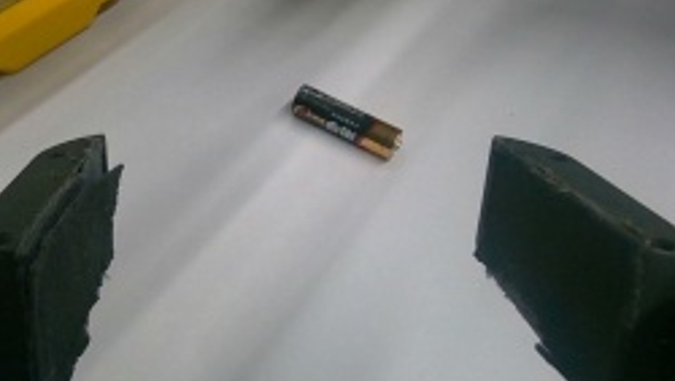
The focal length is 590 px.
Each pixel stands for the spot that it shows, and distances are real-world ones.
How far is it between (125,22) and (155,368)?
0.183 meters

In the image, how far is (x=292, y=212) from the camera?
0.240 metres

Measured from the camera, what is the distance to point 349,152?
26.5cm

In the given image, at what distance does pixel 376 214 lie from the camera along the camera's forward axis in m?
0.248

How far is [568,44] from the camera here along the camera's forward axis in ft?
1.115

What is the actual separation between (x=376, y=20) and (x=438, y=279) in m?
0.158

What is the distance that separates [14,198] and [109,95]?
203mm

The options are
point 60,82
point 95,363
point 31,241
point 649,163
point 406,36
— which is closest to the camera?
point 31,241

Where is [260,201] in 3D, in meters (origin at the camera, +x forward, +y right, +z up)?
(0.240, -0.032, -0.004)

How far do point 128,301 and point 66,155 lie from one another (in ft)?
0.436

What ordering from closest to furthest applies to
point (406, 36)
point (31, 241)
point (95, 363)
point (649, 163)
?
point (31, 241), point (95, 363), point (649, 163), point (406, 36)

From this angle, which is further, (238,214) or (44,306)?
(238,214)

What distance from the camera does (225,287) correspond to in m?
0.215

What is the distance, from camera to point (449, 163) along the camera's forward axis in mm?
271

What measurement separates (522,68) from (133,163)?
20.6 cm

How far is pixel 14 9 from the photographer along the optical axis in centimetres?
24.3

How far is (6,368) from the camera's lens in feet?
0.216

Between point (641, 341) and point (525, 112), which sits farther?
point (525, 112)

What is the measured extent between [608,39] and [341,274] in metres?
0.226

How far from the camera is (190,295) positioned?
0.210m

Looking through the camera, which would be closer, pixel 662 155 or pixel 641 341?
pixel 641 341

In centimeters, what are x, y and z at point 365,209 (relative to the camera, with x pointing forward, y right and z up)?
(24.8, 1.1, -0.7)

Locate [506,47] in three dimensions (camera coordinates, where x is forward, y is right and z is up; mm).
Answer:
(330, 90, 78)
